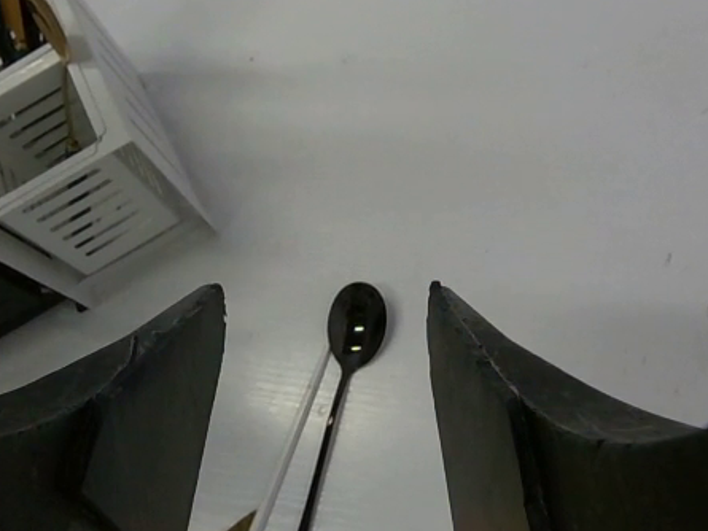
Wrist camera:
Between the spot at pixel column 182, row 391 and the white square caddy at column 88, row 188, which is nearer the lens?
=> The spot at pixel column 182, row 391.
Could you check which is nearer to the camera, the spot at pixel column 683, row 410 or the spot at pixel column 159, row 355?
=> The spot at pixel column 159, row 355 is closest.
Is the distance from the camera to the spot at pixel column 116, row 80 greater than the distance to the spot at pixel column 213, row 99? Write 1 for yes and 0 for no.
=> 0
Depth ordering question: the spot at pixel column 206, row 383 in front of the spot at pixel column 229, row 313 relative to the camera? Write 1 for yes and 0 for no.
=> 1
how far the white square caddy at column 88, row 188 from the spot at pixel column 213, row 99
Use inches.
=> I get 7.0 inches.
